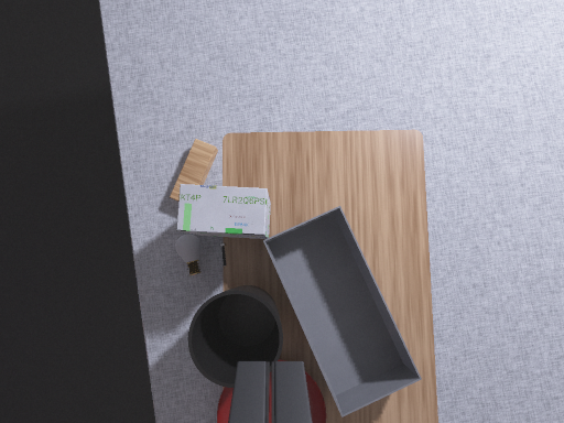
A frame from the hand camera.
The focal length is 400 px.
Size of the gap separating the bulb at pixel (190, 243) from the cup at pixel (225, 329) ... 0.04 metres
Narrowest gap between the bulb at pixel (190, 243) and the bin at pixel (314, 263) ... 0.08 metres
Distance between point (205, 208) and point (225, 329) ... 0.19 metres
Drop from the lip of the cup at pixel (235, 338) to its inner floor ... 0.13 metres
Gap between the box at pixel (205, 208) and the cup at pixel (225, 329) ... 0.05 metres
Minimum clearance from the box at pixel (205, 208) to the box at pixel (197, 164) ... 0.01 metres
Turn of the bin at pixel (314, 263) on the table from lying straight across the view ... 66 deg
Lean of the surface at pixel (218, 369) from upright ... 2 deg
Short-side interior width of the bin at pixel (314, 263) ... 0.10 metres
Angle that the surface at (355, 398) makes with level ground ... 90 deg
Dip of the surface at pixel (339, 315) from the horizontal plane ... 0 deg
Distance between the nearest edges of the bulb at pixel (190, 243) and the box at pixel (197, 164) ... 0.04 metres
